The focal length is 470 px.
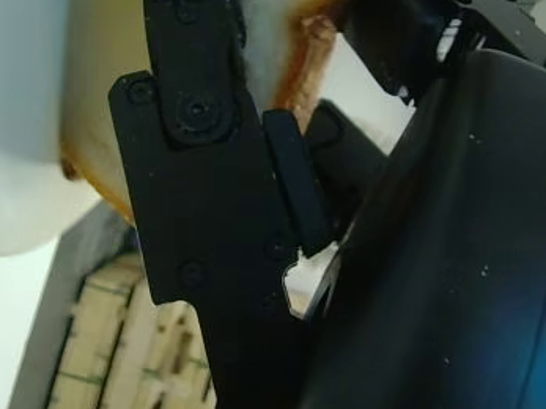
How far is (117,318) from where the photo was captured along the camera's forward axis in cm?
289.9

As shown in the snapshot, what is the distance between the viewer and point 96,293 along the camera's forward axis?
2815 millimetres

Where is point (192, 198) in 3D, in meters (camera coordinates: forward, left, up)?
(0.076, 0.012, 0.001)

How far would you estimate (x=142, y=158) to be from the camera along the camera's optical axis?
3.02 inches

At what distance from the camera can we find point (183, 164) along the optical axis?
0.08 metres

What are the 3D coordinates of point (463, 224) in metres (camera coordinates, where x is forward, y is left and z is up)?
(0.055, -0.023, -0.002)

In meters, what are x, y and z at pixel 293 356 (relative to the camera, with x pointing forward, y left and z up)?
(0.072, -0.003, -0.022)

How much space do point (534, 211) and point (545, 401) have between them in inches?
0.84

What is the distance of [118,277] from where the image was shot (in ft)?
9.56

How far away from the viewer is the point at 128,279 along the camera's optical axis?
9.575 ft

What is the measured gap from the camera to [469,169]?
5.8cm

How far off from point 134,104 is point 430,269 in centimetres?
5.3

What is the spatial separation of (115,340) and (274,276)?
3179 millimetres

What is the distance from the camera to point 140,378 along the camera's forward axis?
3221 millimetres

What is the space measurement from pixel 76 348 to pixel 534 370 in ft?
10.24

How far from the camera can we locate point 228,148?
0.254ft
